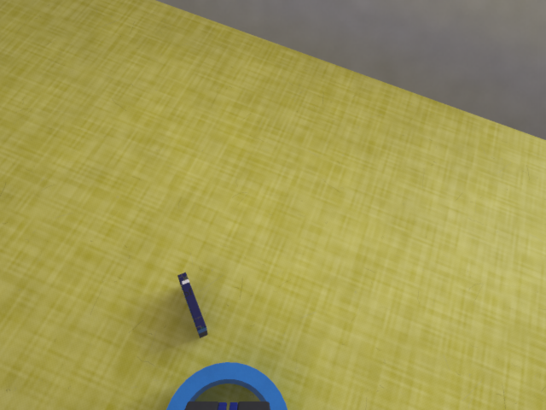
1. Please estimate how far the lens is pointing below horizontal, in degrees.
63
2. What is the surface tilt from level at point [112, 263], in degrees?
0
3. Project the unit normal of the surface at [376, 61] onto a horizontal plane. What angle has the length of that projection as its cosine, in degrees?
0
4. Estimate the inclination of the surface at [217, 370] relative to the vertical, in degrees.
90
